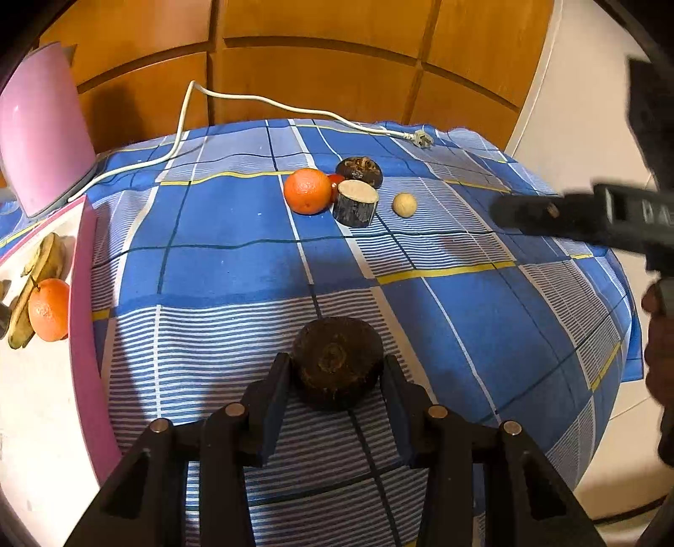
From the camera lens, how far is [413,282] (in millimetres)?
174

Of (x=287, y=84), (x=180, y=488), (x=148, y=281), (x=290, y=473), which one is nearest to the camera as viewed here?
(x=180, y=488)

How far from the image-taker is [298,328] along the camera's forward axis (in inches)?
5.40

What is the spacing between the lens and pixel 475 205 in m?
0.279

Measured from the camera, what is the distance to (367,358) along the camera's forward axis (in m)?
0.106

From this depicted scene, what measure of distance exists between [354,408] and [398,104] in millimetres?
544

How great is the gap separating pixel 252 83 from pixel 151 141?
19.4 centimetres

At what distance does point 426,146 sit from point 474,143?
0.739 feet

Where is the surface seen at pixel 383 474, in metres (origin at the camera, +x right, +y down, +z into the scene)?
(0.021, 0.080, 0.092)

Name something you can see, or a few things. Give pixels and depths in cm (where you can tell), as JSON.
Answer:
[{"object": "blue plaid tablecloth", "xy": [236, 269], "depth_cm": 15.5}, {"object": "yellowish banana", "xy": [40, 273]}, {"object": "small red fruit", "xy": [336, 180], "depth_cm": 20.9}, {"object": "small pale tan ball", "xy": [405, 204], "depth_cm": 21.7}, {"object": "pink-rimmed white tray", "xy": [84, 320]}, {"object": "bright orange fruit", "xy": [308, 190], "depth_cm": 18.3}]

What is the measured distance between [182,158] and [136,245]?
6.80 inches

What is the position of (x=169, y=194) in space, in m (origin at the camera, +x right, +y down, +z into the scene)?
(-0.156, -0.093, 0.195)

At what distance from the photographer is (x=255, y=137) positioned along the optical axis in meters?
0.297

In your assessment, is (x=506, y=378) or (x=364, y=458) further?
(x=506, y=378)

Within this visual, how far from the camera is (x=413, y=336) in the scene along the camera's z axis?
5.70 inches

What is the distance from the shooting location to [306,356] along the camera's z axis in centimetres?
10.8

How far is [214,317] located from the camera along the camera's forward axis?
0.427 ft

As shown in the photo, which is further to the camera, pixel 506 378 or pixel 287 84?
pixel 287 84
